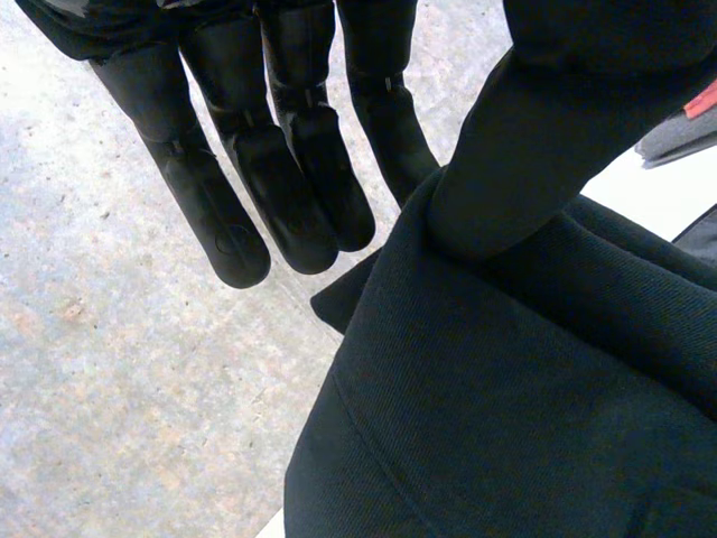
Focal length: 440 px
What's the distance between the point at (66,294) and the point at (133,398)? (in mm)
Somewhere around 172 mm.
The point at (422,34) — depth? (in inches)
Approximately 33.8 in.
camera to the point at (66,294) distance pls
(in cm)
60.4 cm, roughly.
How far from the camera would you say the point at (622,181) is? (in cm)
Roughly 70.0 cm.
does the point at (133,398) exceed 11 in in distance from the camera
yes
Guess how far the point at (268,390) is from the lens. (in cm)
It's 67.0 cm away.
